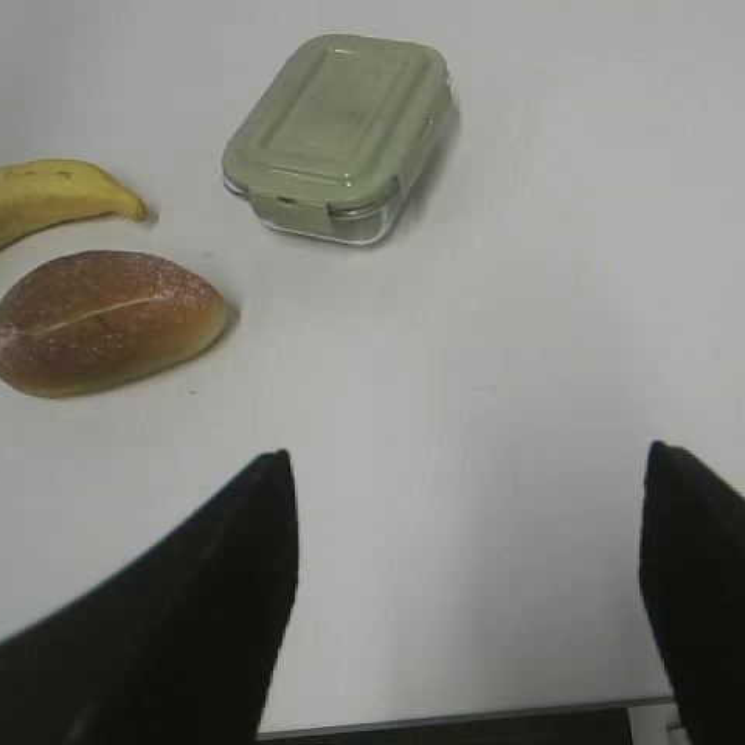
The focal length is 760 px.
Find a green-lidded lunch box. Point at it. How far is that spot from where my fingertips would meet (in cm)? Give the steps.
Where the fingertips would meet: pixel (468, 504), depth ≈ 12.1 cm
Green-lidded lunch box: pixel (328, 154), depth ≈ 41.4 cm
Forward = object depth - fingertip depth = 41.4 - 12.1 = 29.3 cm
Right of the fingertips ≈ -7.9 cm
Down from the fingertips ≈ -12.9 cm
Straight-line distance = √(forward² + right² + down²) = √(29.3² + (-7.9)² + (-12.9)²) = 33.0 cm
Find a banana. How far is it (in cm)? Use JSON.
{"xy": [25, 197], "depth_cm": 44.7}
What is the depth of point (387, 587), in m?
0.34
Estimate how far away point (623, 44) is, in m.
0.56
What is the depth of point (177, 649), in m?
0.07
